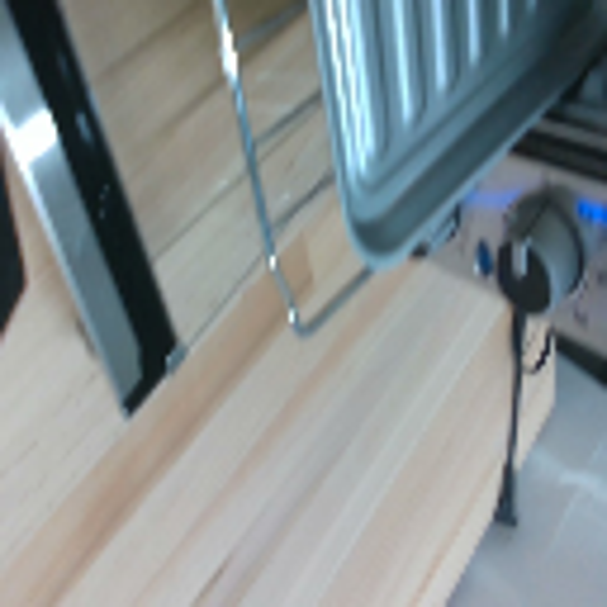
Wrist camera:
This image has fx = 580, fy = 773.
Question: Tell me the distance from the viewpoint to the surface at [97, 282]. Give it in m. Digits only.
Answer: 0.21

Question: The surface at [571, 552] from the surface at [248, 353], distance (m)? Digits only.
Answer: 0.48

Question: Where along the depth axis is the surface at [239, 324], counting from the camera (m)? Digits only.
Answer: 0.32

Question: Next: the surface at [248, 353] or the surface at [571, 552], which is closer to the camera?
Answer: surface at [248, 353]

